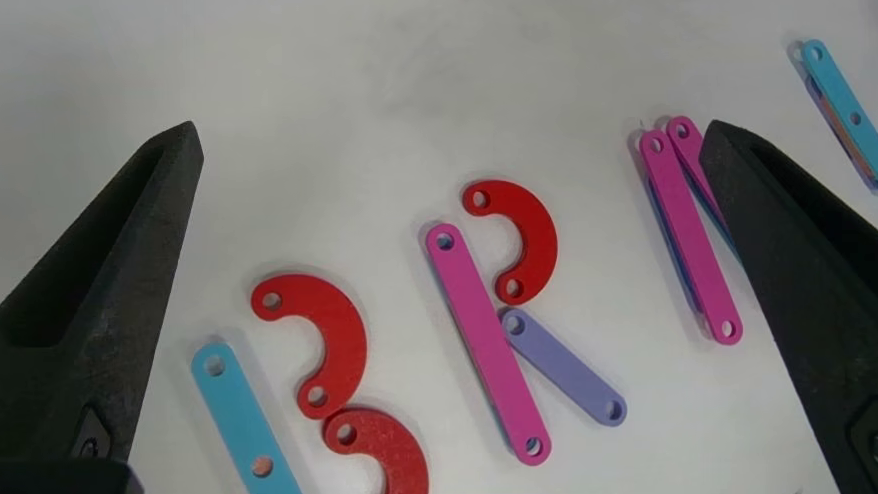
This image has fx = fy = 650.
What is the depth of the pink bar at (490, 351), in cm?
32.8
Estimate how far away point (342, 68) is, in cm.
35.3
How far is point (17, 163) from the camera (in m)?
0.30
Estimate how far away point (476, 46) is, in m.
0.38
